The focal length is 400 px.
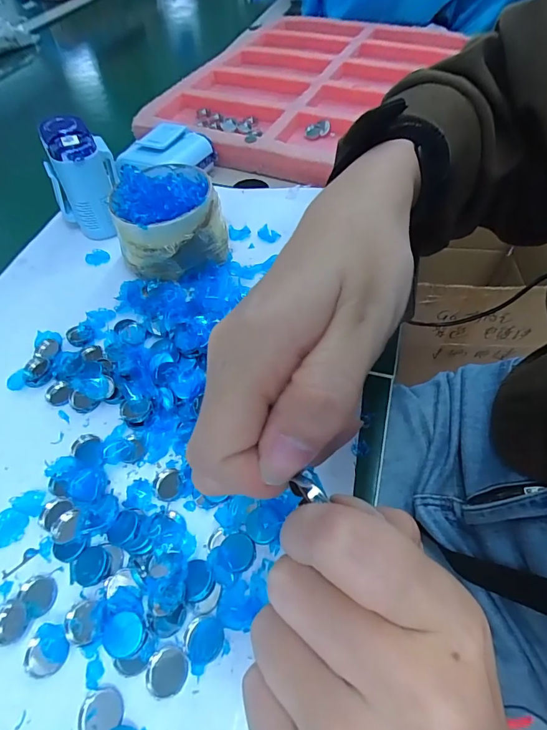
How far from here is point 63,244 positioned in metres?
0.370

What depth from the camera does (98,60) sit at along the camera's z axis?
104.2 centimetres

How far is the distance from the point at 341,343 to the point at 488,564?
1.009 ft

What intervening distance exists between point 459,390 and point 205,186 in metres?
0.311

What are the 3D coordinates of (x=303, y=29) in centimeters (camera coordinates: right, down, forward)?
(4.6, -52.5, 63.4)

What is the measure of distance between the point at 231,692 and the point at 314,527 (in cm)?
13.3

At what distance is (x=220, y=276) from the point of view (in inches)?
12.72

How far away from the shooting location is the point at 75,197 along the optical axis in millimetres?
344

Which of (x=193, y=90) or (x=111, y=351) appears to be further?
(x=193, y=90)

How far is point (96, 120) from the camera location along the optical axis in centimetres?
125.6

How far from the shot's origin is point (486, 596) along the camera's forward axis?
0.329m

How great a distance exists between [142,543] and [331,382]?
6.52 inches

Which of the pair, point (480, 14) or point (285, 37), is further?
point (480, 14)

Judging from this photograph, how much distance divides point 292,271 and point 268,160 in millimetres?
350

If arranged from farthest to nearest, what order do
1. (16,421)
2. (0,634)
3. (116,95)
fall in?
(116,95), (16,421), (0,634)

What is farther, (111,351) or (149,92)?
(149,92)

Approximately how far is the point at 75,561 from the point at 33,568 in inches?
0.87

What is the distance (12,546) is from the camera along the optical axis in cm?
21.7

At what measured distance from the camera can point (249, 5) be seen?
3.247ft

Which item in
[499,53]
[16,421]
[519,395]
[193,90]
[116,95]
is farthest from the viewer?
[116,95]

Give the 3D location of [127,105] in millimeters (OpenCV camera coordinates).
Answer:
(-460, -815, 1272)

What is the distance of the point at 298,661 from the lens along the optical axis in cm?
10.0

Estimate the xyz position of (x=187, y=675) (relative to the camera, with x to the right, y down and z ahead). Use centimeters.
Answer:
(-3.8, 13.7, 17.8)
